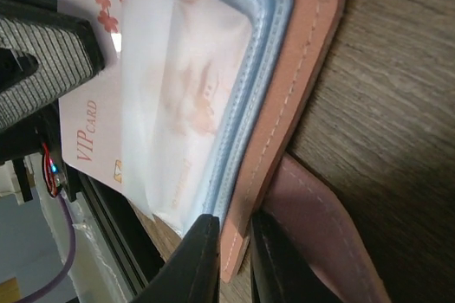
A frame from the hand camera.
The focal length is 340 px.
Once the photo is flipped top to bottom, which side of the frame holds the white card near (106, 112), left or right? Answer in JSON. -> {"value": "left"}
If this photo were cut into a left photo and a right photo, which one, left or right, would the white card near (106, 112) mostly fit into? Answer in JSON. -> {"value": "left"}
